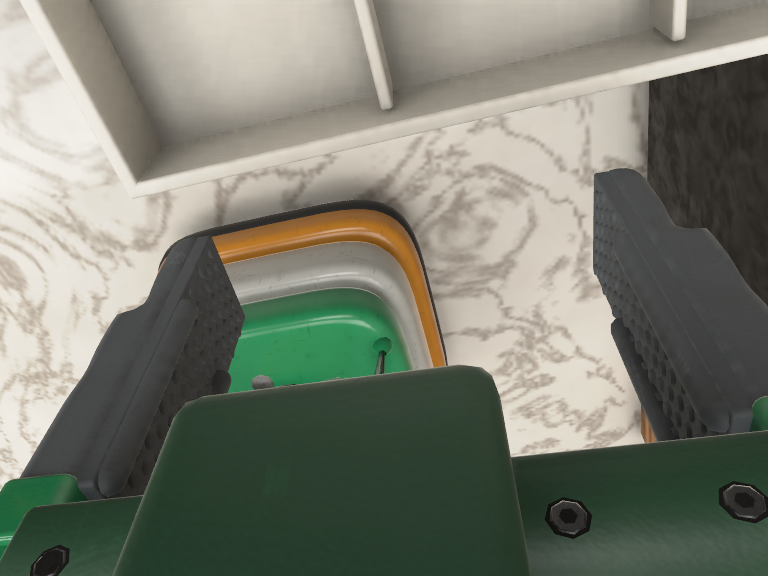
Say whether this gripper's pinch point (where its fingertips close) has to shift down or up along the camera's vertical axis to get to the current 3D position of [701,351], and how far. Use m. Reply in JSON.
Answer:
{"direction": "down", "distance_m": 0.019}

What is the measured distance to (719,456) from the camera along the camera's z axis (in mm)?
67

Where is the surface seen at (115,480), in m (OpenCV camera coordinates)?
(-0.043, 0.031, 0.098)

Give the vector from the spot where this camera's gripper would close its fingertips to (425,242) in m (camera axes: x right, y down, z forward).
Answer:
(0.071, -0.074, 0.962)

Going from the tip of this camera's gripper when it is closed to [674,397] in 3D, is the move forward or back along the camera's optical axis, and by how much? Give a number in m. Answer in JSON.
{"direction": "back", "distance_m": 0.053}

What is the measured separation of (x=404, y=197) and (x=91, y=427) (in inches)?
38.55

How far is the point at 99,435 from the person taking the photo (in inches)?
4.10

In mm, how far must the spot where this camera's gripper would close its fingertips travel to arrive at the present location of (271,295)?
770

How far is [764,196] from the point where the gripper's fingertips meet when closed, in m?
0.63

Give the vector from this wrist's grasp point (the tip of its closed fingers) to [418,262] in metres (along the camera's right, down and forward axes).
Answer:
(0.052, -0.032, 0.846)

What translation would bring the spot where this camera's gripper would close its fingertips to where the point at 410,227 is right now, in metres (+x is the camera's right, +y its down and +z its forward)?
(0.039, -0.091, 0.859)

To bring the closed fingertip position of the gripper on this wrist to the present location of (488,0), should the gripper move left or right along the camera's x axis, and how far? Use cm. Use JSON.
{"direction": "right", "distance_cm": 1.9}

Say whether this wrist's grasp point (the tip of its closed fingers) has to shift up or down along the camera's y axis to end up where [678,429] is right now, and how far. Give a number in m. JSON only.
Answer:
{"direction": "down", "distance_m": 0.035}

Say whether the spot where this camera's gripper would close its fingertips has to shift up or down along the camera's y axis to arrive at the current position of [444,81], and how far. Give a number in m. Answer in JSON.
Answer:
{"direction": "up", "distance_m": 0.042}

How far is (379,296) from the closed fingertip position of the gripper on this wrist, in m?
0.75

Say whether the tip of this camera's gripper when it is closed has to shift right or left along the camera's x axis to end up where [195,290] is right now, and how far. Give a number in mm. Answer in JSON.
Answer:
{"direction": "left", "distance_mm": 49}

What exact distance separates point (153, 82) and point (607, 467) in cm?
14.1

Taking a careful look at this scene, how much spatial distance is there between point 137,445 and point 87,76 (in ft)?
0.28

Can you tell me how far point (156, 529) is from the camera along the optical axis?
1.88 inches

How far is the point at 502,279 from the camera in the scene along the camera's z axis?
3.841 ft
